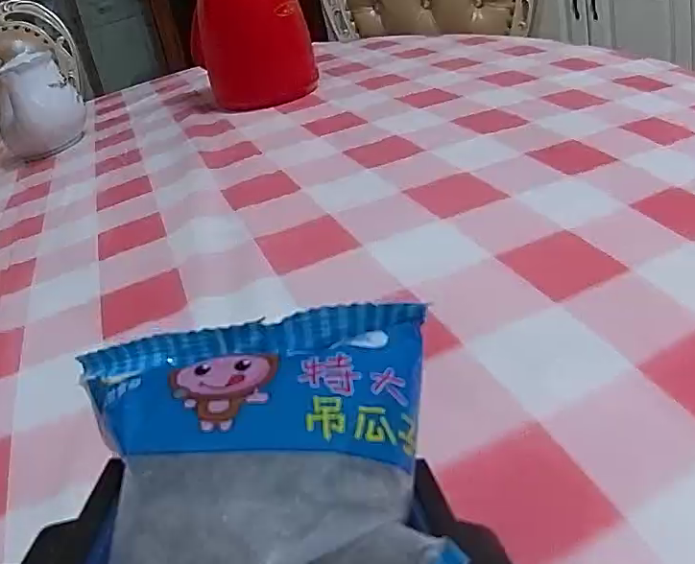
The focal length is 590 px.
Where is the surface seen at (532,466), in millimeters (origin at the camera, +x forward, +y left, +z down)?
(197, -67, 64)

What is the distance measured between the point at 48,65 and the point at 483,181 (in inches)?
23.20

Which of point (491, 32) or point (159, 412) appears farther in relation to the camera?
point (491, 32)

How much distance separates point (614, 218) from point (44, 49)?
4.606 feet

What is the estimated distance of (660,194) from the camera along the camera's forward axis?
0.353 metres

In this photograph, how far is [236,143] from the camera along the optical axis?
1.900ft

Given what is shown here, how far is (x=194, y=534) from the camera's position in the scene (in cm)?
8.6

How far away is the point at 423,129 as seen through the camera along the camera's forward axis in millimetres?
518

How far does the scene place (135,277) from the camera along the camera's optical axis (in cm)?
36.9

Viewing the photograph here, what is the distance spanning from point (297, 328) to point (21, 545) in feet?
0.563

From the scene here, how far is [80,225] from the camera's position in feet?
1.544

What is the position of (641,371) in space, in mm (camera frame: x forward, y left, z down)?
(225, -125, 35)

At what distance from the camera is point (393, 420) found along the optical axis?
4.16 inches

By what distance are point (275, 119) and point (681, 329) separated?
1.595ft

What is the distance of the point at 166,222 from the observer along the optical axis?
17.31 inches

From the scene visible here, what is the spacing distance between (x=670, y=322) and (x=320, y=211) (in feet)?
0.793

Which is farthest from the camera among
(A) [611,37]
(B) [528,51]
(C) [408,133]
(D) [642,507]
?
(A) [611,37]

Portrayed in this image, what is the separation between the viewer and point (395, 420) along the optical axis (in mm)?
106

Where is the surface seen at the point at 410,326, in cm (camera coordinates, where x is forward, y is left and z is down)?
(12.0, -1.3, 0.9)

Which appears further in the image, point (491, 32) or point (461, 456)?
point (491, 32)

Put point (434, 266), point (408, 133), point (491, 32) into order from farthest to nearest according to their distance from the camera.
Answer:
1. point (491, 32)
2. point (408, 133)
3. point (434, 266)

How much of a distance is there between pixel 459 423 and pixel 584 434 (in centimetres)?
4.9

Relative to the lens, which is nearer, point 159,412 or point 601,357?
point 159,412
